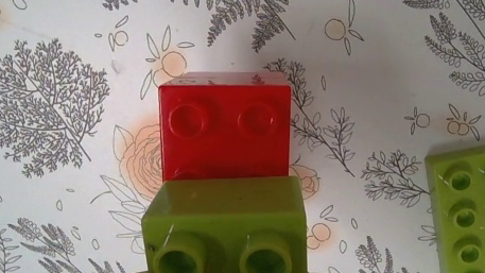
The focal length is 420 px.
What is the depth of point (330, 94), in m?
0.171
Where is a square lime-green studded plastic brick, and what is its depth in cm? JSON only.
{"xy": [225, 255], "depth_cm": 8.1}
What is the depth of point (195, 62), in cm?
17.2
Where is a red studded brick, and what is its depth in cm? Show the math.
Pixel: (225, 128)
Edges: (160, 127), (289, 122)
Size in the image = sqrt((289 - 160)^2 + (127 - 122)^2) = 129 px
True size: about 3.0 cm
Distance = focal length * true size / size in the image = 420 * 3.0 / 129 = 9.8 cm
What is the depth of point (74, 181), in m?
0.190
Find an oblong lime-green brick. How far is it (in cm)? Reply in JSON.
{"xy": [475, 219], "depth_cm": 16.3}
